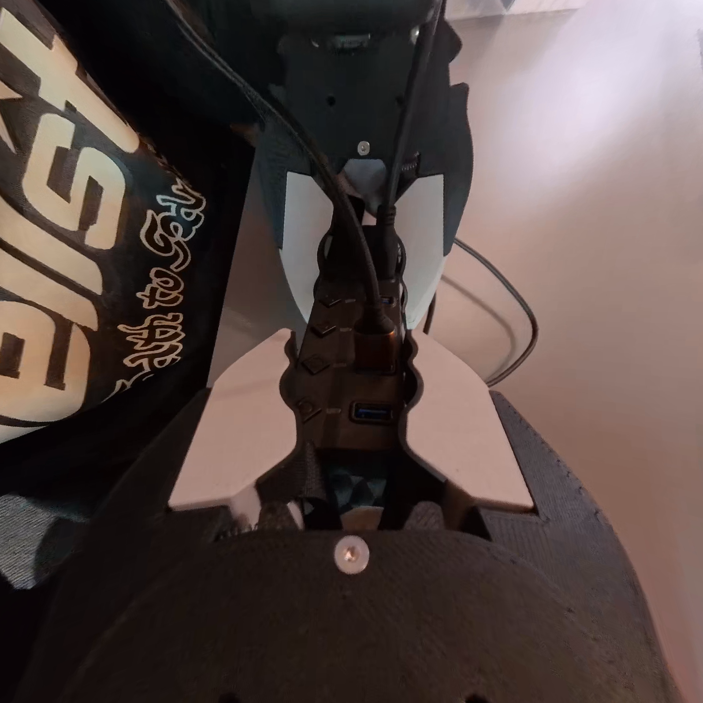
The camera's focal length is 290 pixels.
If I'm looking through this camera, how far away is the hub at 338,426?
0.105 metres
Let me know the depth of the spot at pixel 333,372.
0.120 metres
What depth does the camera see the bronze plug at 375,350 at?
0.114 metres
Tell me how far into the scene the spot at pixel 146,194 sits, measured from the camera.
0.200 metres
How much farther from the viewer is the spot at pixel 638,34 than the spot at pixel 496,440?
0.326 metres
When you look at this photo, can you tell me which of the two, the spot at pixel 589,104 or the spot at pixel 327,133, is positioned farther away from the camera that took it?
The spot at pixel 589,104
